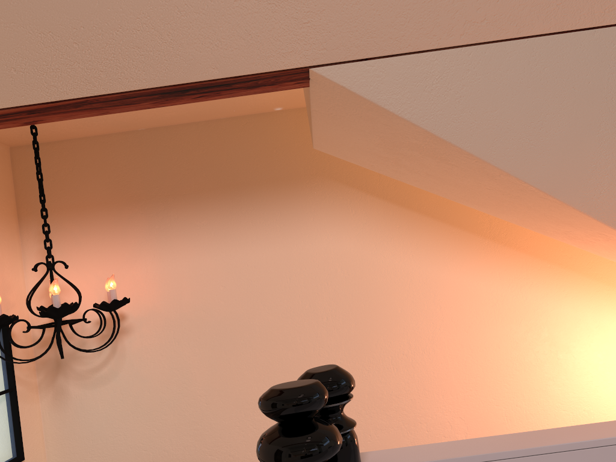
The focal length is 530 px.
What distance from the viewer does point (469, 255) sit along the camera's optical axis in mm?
2602

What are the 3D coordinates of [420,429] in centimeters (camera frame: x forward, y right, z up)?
(258, 54, -86)

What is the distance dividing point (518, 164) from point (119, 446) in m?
2.23

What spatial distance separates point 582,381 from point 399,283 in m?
0.99

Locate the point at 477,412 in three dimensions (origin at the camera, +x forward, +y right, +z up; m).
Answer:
(2.57, 0.82, -0.77)

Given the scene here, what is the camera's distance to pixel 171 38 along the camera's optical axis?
1.22 metres

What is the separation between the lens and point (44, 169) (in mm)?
2689

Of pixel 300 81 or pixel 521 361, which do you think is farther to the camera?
pixel 521 361

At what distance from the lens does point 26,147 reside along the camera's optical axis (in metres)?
2.70

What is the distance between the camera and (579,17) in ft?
4.21

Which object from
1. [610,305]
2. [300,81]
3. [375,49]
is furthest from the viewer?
[610,305]

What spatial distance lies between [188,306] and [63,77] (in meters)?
1.51

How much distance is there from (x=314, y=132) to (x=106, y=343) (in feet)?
4.31

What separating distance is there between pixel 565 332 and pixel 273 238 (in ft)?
4.88

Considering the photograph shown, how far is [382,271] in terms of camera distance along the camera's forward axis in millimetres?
2608

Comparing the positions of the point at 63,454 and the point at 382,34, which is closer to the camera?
the point at 382,34

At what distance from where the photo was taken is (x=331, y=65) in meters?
1.33

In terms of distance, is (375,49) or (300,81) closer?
(375,49)

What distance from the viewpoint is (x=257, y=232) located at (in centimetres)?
263

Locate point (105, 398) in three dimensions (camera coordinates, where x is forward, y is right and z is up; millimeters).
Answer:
(2616, -993, -718)

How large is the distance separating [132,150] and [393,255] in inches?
55.6

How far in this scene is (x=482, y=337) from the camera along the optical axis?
2.58 m

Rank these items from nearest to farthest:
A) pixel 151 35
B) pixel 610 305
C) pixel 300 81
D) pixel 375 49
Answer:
pixel 151 35, pixel 375 49, pixel 300 81, pixel 610 305
